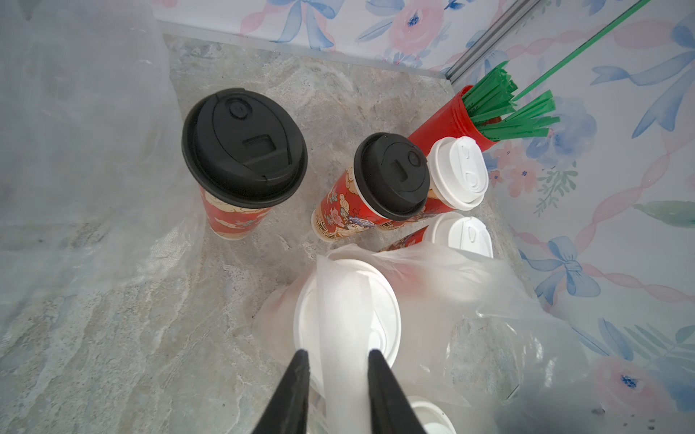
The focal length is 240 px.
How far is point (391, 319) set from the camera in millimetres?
188

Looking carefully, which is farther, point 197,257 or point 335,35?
point 335,35

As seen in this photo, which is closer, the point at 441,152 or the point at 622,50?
the point at 441,152

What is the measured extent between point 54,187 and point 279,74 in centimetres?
32.3

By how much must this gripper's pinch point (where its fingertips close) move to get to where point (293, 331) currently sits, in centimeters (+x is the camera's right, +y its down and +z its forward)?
(-3.5, 2.2, 7.5)

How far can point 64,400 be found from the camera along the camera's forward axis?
0.217 metres

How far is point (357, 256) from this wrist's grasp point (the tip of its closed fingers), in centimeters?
10.0

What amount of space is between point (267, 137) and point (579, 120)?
0.693 metres

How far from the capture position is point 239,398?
276 millimetres

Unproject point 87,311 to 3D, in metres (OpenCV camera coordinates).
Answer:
(-0.250, 0.083, 0.238)

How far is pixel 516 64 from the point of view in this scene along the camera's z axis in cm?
61.1

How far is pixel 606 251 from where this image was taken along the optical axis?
1.744 ft

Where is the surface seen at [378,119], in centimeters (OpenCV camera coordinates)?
(7.5, -19.7, 50.3)

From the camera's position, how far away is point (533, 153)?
2.019 ft

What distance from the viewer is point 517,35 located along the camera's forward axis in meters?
0.598

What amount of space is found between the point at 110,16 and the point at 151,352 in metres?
0.398

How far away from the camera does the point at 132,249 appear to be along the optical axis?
0.265 meters

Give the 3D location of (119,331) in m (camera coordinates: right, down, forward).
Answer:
(-0.225, 0.104, 0.245)

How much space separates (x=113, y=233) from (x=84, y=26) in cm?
25.4

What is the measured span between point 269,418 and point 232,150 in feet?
0.476

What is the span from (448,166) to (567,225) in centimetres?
51.8

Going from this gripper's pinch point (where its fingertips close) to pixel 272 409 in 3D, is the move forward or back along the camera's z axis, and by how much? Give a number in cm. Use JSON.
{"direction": "back", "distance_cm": 3.0}

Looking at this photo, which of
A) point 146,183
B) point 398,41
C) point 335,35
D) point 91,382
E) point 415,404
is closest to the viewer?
point 415,404

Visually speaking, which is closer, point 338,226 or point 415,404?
point 415,404

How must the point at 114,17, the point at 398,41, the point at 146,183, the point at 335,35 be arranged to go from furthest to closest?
the point at 398,41
the point at 335,35
the point at 114,17
the point at 146,183

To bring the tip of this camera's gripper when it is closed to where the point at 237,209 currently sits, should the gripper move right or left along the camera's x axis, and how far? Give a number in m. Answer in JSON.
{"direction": "left", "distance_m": 0.084}

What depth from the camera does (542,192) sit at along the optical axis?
2.002ft
